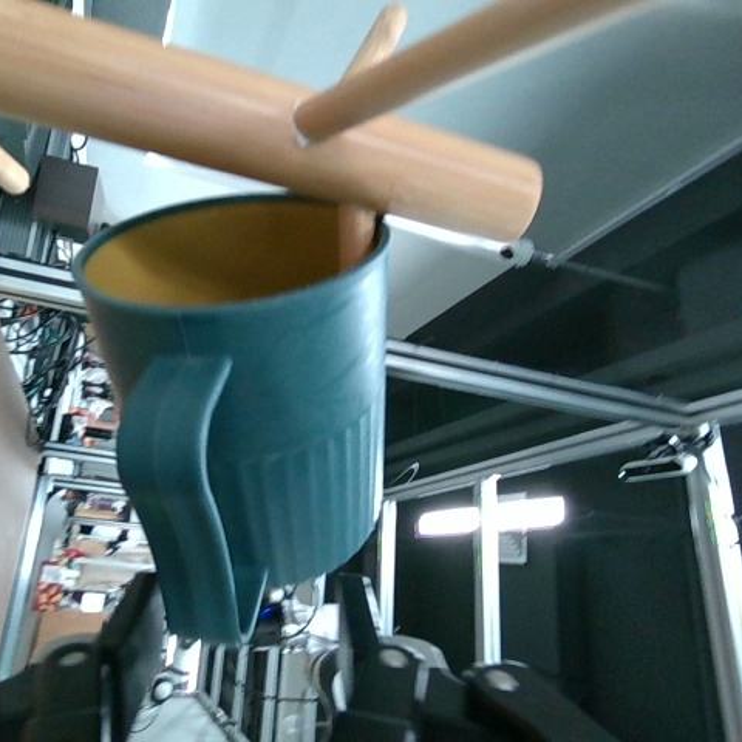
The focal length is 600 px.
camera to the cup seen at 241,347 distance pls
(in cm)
about 12.5 cm
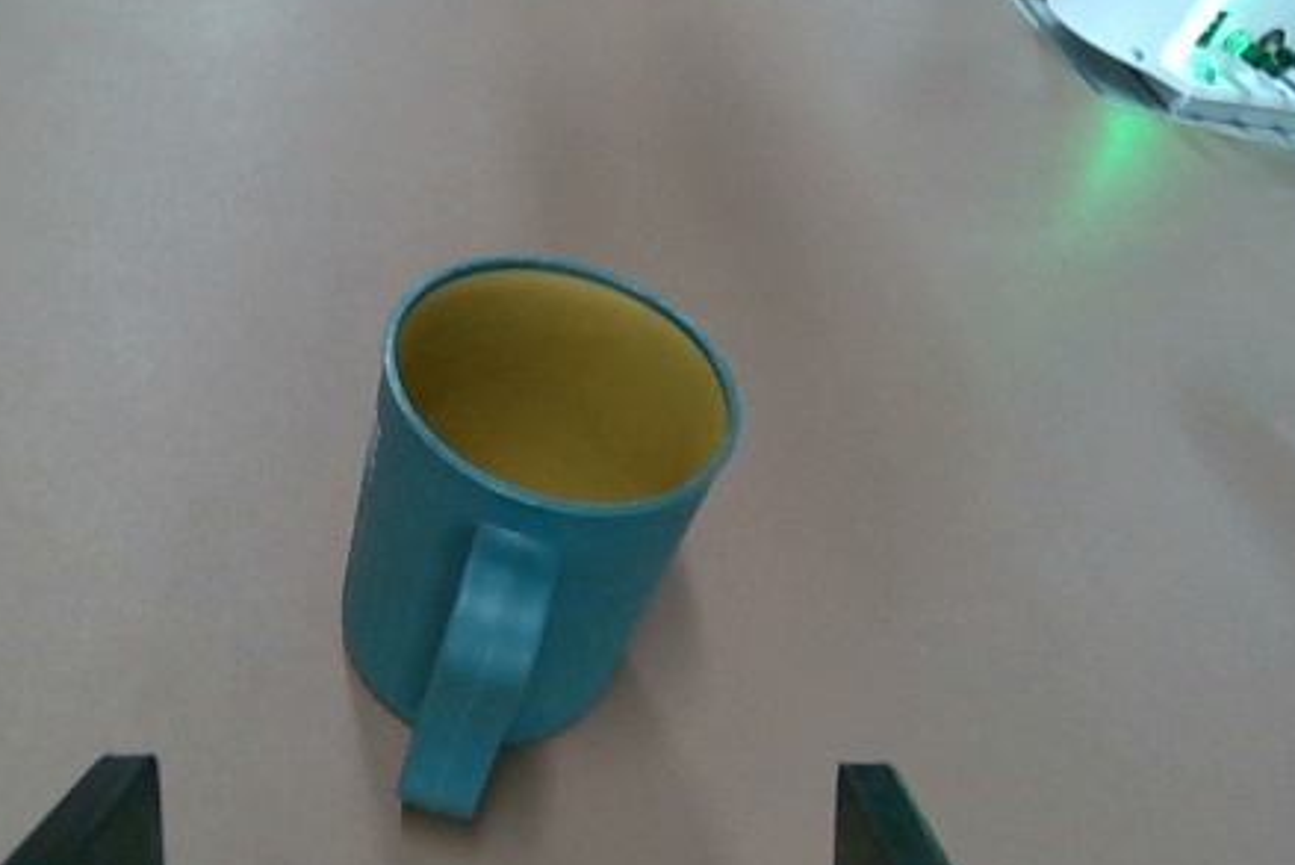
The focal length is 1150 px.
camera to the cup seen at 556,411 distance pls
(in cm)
about 30.1 cm
